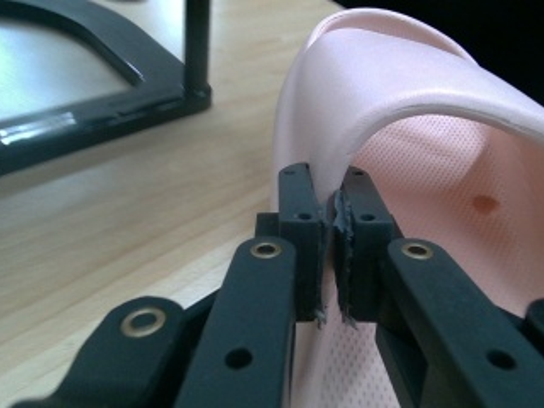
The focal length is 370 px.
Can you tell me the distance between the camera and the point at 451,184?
18.9cm

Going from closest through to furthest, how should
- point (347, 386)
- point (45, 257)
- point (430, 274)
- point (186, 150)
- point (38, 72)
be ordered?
1. point (430, 274)
2. point (347, 386)
3. point (45, 257)
4. point (186, 150)
5. point (38, 72)

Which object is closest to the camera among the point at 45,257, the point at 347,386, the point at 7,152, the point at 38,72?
the point at 347,386

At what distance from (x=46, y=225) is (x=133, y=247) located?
4.2 cm

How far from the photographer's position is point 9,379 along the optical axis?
0.135m

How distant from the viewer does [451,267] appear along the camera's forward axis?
68 mm

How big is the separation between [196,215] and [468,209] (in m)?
0.140

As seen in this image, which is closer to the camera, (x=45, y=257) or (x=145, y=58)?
(x=45, y=257)

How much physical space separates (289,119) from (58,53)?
213 mm

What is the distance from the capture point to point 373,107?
96 mm

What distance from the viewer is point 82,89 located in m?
0.257

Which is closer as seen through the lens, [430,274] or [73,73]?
[430,274]

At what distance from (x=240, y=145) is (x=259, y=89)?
76 millimetres

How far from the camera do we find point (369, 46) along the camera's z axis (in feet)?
0.499

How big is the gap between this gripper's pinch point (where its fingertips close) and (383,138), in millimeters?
113

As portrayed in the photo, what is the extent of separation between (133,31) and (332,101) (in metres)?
0.246

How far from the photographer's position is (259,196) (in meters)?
0.218

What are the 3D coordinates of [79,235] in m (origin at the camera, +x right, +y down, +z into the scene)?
(-0.091, 0.015, 0.179)

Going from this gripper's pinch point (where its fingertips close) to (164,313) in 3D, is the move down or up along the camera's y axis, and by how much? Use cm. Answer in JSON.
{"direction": "down", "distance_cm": 2.3}

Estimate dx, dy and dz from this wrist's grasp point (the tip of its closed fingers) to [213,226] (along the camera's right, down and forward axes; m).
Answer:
(-0.042, 0.017, 0.089)

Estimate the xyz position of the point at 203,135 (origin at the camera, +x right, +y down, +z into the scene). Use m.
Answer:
(-0.045, -0.045, 0.247)

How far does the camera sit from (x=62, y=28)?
0.302m

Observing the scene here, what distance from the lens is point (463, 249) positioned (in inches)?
6.87

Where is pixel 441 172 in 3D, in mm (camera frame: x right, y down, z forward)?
(91, -17, 192)

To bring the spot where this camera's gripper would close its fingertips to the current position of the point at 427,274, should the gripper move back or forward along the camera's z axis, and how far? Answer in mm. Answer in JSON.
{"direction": "back", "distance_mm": 41}

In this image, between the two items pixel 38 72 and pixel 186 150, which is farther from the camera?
pixel 38 72

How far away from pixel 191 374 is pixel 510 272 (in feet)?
0.515
